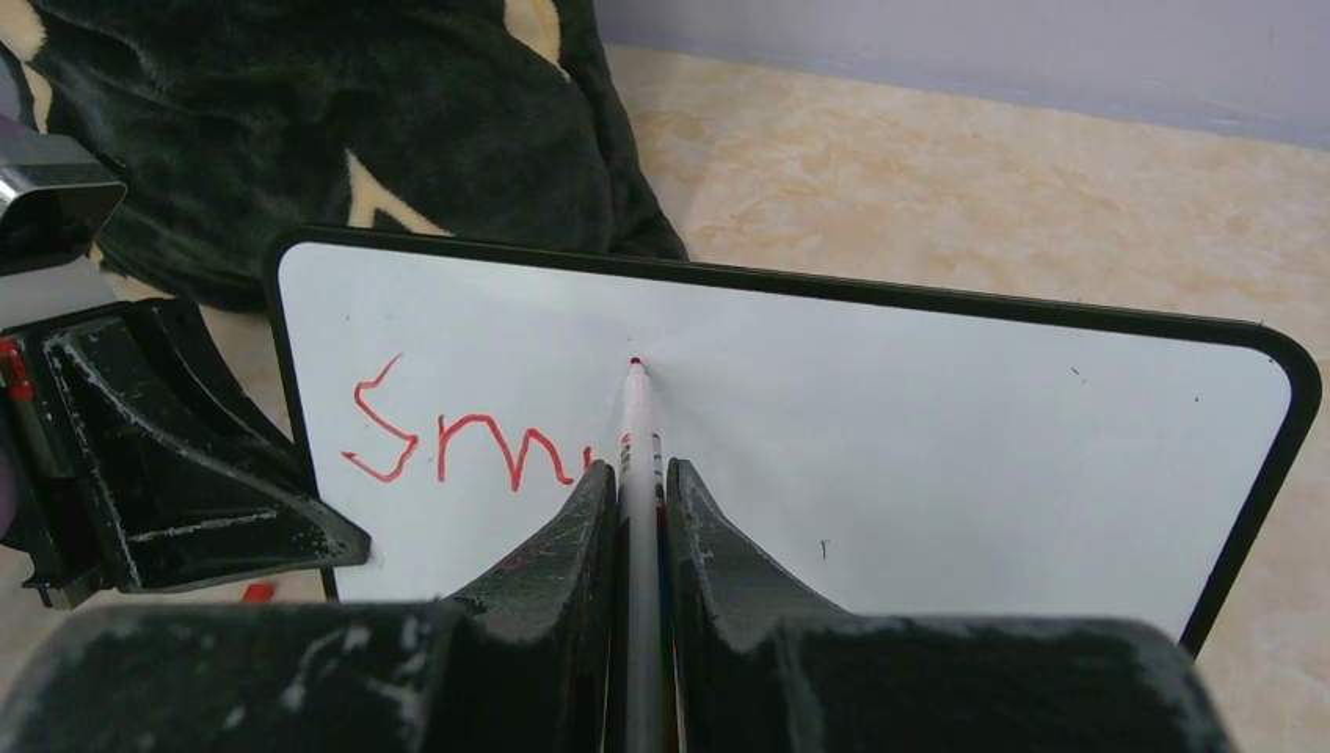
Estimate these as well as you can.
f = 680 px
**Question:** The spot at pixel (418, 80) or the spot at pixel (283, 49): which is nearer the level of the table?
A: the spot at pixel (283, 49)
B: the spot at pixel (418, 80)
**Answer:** B

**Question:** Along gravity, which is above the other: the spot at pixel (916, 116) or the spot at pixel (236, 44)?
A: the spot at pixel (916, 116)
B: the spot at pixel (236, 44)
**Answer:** B

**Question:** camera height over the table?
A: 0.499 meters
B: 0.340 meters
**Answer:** B

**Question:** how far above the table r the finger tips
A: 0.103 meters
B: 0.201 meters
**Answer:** B

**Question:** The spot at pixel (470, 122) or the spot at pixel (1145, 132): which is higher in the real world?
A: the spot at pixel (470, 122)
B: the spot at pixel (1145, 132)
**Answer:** A

